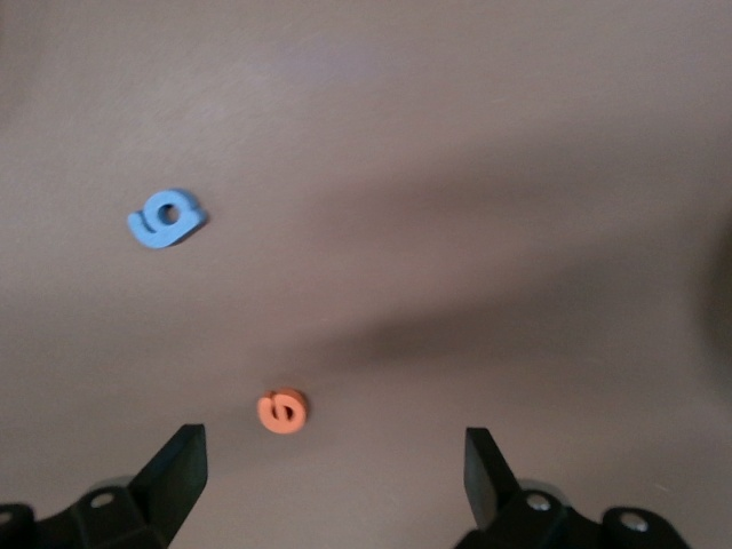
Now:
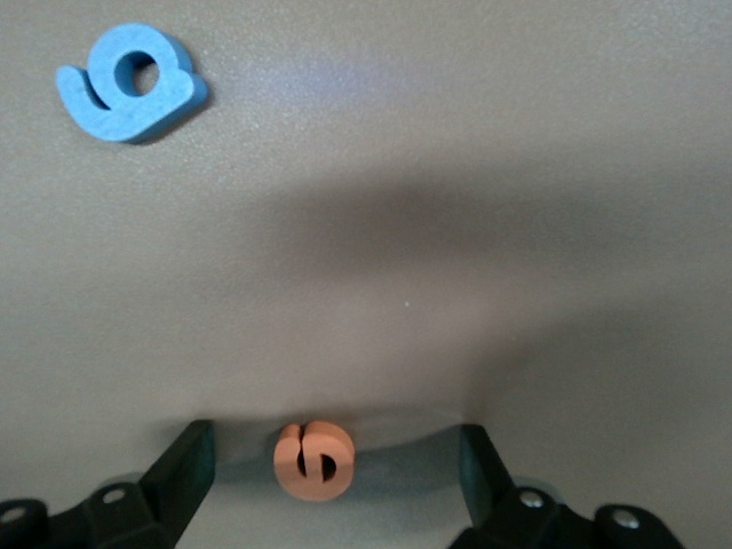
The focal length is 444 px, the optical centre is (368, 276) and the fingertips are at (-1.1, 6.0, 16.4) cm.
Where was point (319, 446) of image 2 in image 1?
[282, 402]
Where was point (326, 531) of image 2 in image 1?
[295, 451]
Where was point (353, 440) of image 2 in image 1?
[304, 396]
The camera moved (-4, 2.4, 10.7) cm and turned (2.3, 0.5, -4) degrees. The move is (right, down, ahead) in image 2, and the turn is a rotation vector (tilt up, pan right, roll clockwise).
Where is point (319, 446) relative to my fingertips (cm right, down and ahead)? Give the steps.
Match in image 1: (282, 402)
Lens distortion: small
Corrected for the turn = (282, 402) rotated by (-2.3, -0.5, 4) degrees = (268, 415)
Parallax in x = 268 - 319 = -51 px
Pixels from centre = 268 - 368 = -100 px
Depth = (focal length * move right - pixels from centre * move ahead) / parallax = (444 * (-4) - (-100) * 10.7) / (-51) = (-1776 - (-1070)) / (-51) = -706 / (-51) = 13.8 cm
Right of the camera = (x - centre x) * depth / focal length = (319 - 368) * 13.8 / 444 = -1.5 cm
Down from the camera = (y - centre y) * depth / focal length = (446 - 276) * 13.8 / 444 = 5.3 cm
From the fingertips = (right, down, depth) - fingertips = (-1.5, 5.3, 13.8) - (-1.1, 6.0, 16.4) = (-0.4, -0.7, -2.6) cm
If I closed now, would that point be between the fingertips? yes
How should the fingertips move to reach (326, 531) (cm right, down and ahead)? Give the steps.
Match in image 1: (295, 451)
Lens distortion: small
Corrected for the turn = (295, 451) rotated by (-2.3, -0.5, 4) degrees = (277, 466)
Parallax in y = 466 - 531 = -65 px
Pixels from centre = 466 - 276 = 190 px
Depth = (focal length * move down - pixels from centre * move ahead) / parallax = (444 * 2.4 - 190 * 10.7) / (-65) = (1065.6 - 2033) / (-65) = -967.4 / (-65) = 14.9 cm
Right of the camera = (x - centre x) * depth / focal length = (326 - 368) * 14.9 / 444 = -1.4 cm
Down from the camera = (y - centre y) * depth / focal length = (531 - 276) * 14.9 / 444 = 8.6 cm
From the fingertips = (right, down, depth) - fingertips = (-1.4, 8.6, 14.9) - (-1.1, 6.0, 16.4) = (-0.3, 2.6, -1.5) cm
If I closed now, would that point be between the fingertips? no
